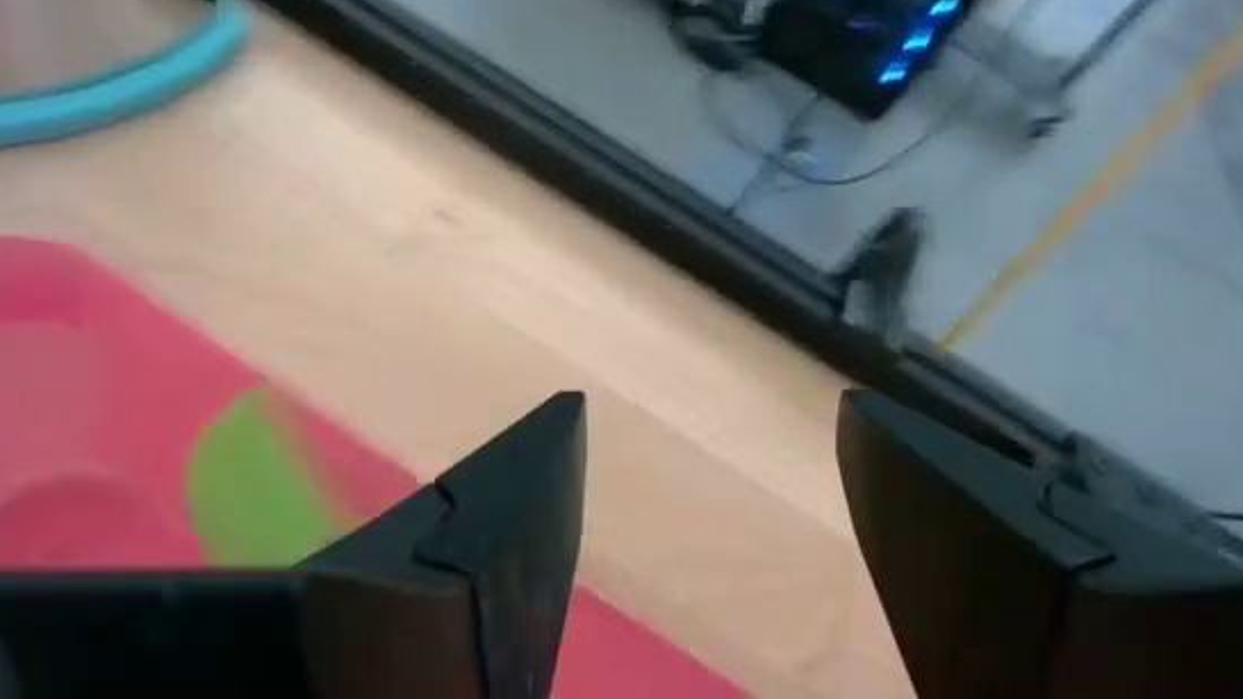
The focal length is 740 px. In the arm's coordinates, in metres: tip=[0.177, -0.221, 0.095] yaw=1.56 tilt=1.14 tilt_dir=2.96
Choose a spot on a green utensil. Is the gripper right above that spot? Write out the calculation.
Green utensil: pixel (260, 483)
Spot straight below the gripper: (537, 639)
Offset right in the image ≈ -0.072 m
Offset up in the image ≈ 0.026 m
Image right, in the arm's axes = (cos(yaw), sin(yaw)) = (cos(1.56), sin(1.56)) = (0.011, 1.000)
Image up, in the arm's axes = (-sin(yaw), cos(yaw)) = (-1.000, 0.011)
Move = offset right · image right + offset up · image up = -0.072 · (0.011, 1.000) + 0.026 · (-1.000, 0.011) = (-0.027, -0.072) m
New position = tip + move = (0.177, -0.221) + (-0.027, -0.072) = (0.150, -0.293) m
Distance to move = √((-0.027)² + (-0.072)²) = 0.077 m
Lined up (within 0.02 m)? 0.077 ≥ 0.02, so no
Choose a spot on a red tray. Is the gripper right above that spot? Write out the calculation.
Red tray: pixel (44, 381)
Spot straight below the gripper: (537, 639)
Offset right in the image ≈ -0.125 m
Offset up in the image ≈ 0.041 m
Image right, in the arm's axes = (cos(yaw), sin(yaw)) = (cos(1.56), sin(1.56)) = (0.011, 1.000)
Image up, in the arm's axes = (-sin(yaw), cos(yaw)) = (-1.000, 0.011)
Move = offset right · image right + offset up · image up = -0.125 · (0.011, 1.000) + 0.041 · (-1.000, 0.011) = (-0.042, -0.125) m
New position = tip + move = (0.177, -0.221) + (-0.042, -0.125) = (0.135, -0.346) m
Distance to move = √((-0.042)² + (-0.125)²) = 0.132 m
Lined up (within 0.02 m)? 0.132 ≥ 0.02, so no
